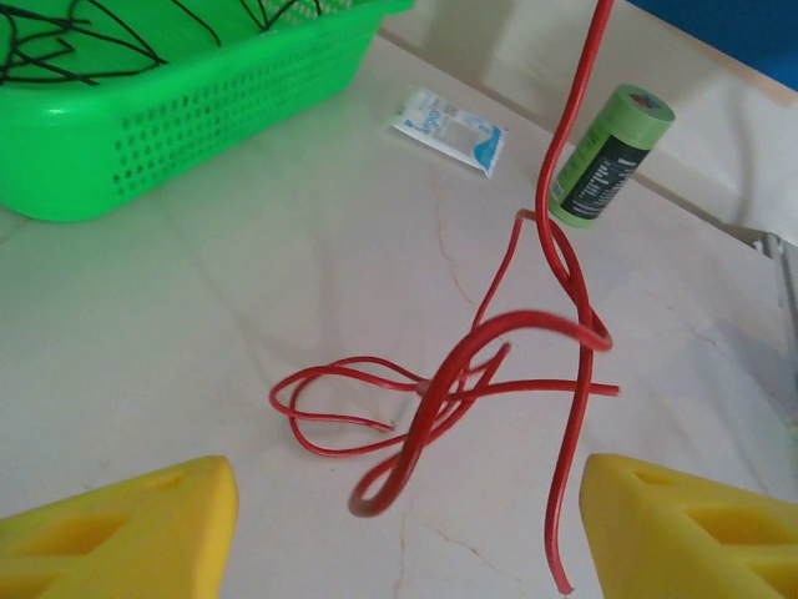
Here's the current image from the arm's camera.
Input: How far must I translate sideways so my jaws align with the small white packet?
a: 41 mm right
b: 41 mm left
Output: a: 41 mm right
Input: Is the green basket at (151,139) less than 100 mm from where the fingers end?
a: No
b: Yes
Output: a: No
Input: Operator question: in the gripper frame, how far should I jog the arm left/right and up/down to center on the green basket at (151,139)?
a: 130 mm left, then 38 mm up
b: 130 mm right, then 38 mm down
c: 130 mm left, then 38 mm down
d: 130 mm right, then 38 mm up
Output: a: 130 mm left, then 38 mm up
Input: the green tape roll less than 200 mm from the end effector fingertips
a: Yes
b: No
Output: b: No
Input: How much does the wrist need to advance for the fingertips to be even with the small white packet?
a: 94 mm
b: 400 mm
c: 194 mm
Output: b: 400 mm
